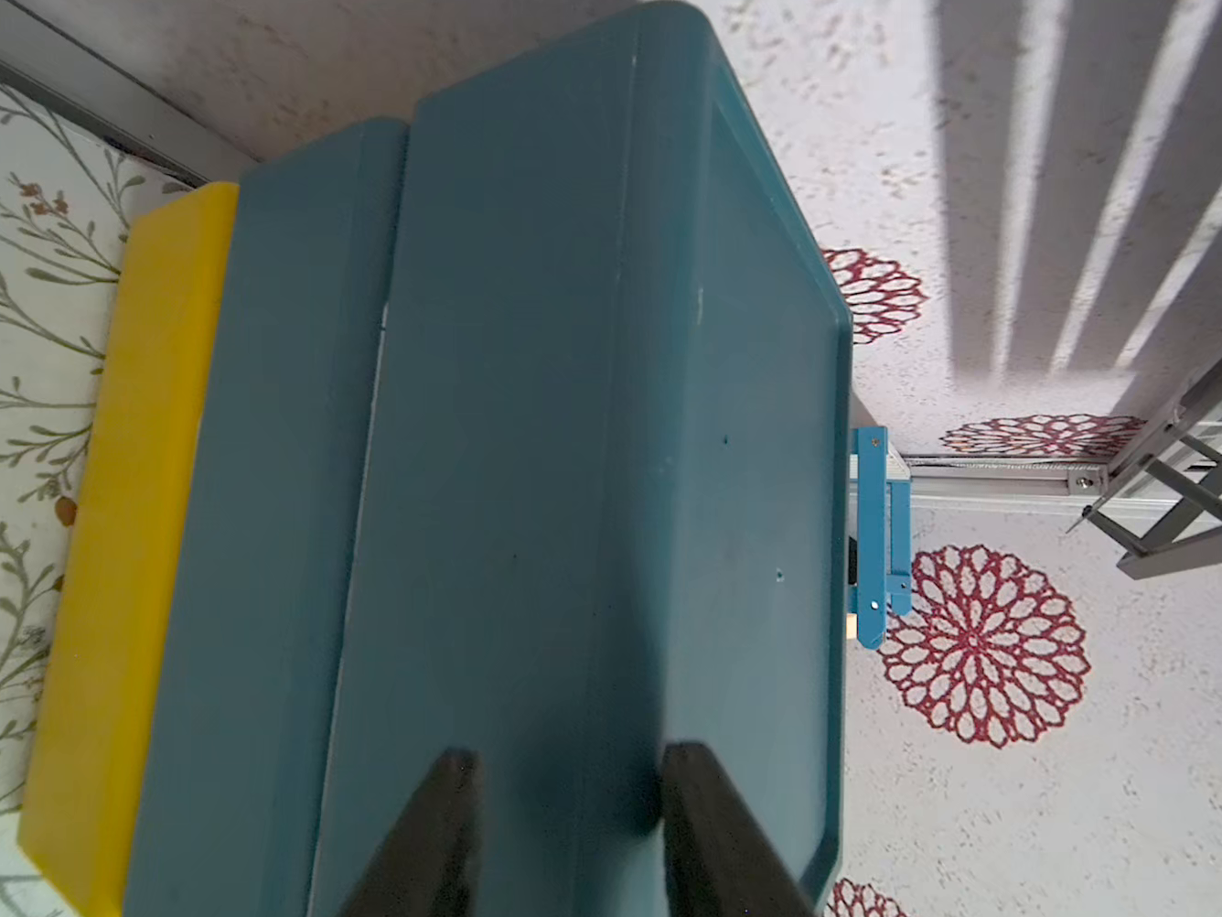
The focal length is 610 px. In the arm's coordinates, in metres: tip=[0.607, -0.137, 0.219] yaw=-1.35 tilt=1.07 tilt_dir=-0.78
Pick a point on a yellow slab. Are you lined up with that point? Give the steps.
Yellow slab: pixel (133, 551)
Going straight down, the gripper lands at: (587, 775)
Offset right in the picture ≈ -0.005 m
Offset up in the picture ≈ 0.021 m
Picture right, in the arm's axes = (cos(yaw), sin(yaw)) = (cos(-1.35), sin(-1.35)) = (0.219, -0.976)
Picture up, in the arm's axes = (-sin(yaw), cos(yaw)) = (0.976, 0.219)
Move = offset right * picture right + offset up * picture up = -0.005 * (0.219, -0.976) + 0.021 * (0.976, 0.219) = (0.019, 0.009) m
Target = tip + move = (0.607, -0.137) + (0.019, 0.009) = (0.626, -0.128) m
Distance to move = sqrt(0.019^2 + 0.009^2) = 0.021 m
Lined up (within 0.02 m)? 0.021 >= 0.02, so no
